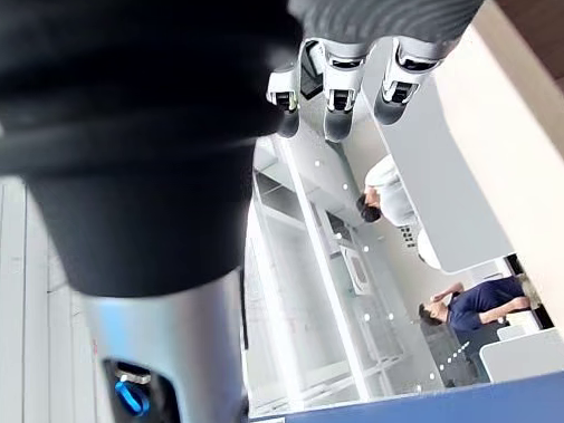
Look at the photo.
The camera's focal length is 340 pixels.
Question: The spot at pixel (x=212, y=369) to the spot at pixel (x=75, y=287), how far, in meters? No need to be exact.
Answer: 0.04

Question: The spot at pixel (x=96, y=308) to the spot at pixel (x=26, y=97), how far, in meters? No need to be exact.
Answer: 0.05

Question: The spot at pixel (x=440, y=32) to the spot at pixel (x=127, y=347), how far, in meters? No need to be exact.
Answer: 0.12

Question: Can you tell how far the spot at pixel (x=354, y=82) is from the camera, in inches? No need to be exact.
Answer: 7

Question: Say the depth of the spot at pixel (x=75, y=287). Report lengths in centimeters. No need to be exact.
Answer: 8

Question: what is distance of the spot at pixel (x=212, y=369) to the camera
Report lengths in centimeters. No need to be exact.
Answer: 8

